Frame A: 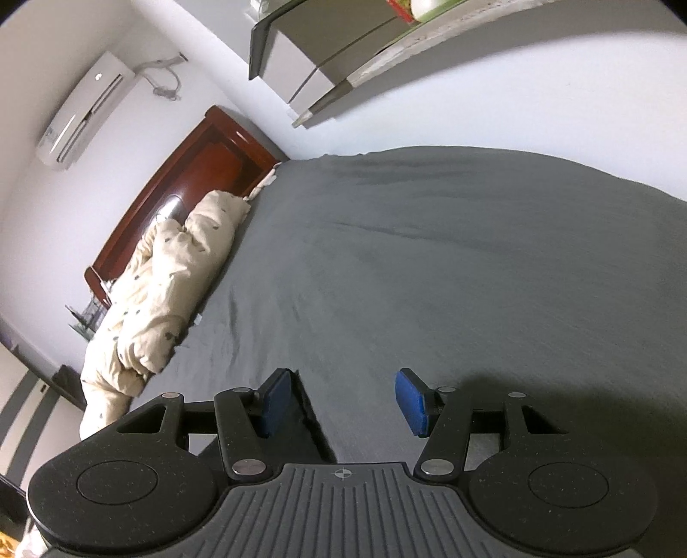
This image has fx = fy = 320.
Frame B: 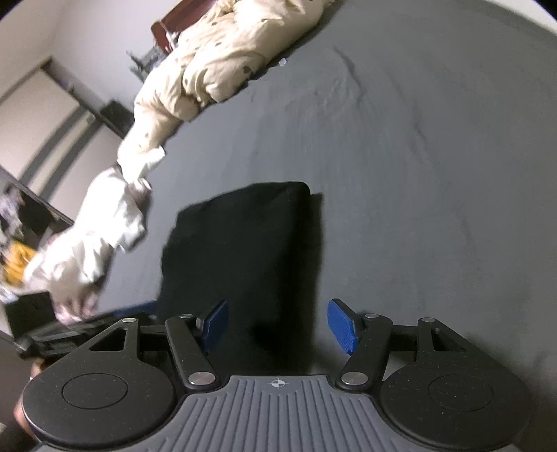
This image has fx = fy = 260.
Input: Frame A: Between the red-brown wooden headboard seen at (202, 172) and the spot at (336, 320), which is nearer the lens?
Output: spot at (336, 320)
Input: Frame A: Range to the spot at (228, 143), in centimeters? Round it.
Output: 167
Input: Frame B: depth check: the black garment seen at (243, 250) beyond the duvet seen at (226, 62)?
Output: Nope.
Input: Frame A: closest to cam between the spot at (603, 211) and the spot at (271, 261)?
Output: spot at (603, 211)
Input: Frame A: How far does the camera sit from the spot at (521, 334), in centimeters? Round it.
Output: 16
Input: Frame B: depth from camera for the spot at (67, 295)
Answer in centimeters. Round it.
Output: 46
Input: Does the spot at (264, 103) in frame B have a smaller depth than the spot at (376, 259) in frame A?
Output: Nope.
